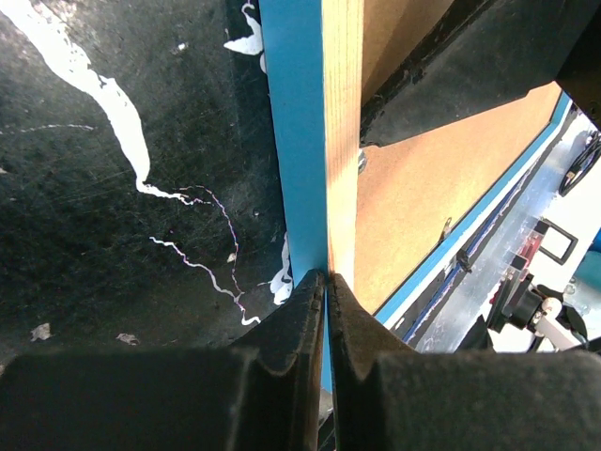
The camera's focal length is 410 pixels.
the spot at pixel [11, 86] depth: 3 in
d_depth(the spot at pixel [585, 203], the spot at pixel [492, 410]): 86 in
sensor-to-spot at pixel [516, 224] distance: 24 in
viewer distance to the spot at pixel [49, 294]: 4 in
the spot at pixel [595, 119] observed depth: 5 in
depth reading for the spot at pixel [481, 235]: 17 in
